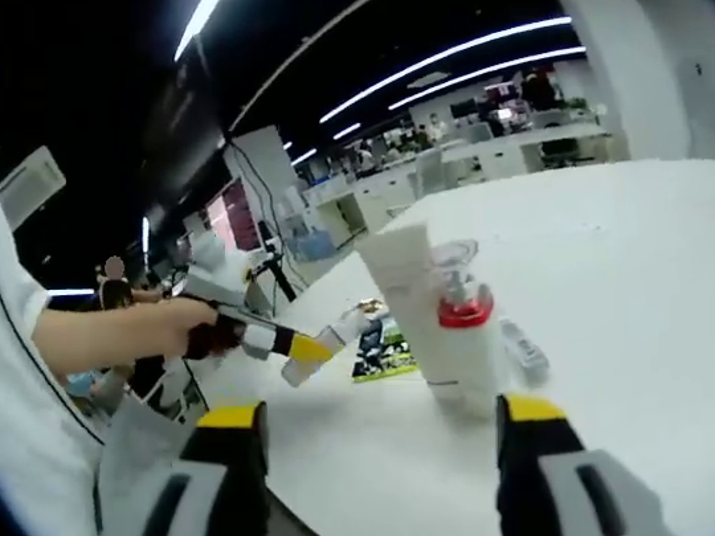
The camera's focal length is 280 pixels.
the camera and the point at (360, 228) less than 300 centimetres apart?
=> No.
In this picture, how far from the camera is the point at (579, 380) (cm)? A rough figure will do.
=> 18
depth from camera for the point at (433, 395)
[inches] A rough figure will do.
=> 11
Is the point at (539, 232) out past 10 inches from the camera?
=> Yes.
